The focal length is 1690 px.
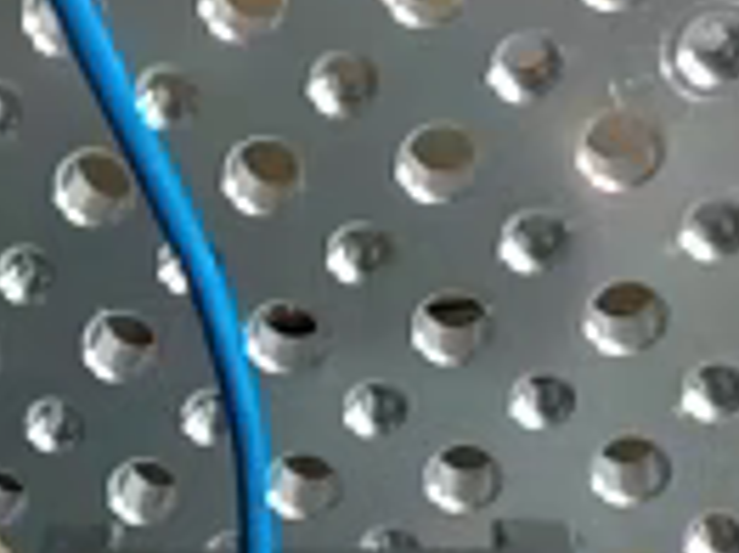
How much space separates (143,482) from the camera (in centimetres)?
21.6

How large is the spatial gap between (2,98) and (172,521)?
0.187 feet

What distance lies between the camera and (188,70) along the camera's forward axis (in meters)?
0.191

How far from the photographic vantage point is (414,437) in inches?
8.13

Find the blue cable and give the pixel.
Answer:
(183, 228)

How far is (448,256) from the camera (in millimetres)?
198

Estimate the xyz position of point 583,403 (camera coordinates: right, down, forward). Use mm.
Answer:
(26, 15, 203)

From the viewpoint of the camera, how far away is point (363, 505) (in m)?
0.210

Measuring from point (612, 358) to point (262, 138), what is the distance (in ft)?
0.159

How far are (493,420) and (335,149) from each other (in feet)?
0.127

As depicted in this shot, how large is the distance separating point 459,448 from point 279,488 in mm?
23

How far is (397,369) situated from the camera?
20.3 centimetres

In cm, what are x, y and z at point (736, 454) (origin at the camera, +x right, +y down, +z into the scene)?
(4.4, 2.1, 20.5)

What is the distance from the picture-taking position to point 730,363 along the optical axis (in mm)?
200

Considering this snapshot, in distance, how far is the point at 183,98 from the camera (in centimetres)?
19.6
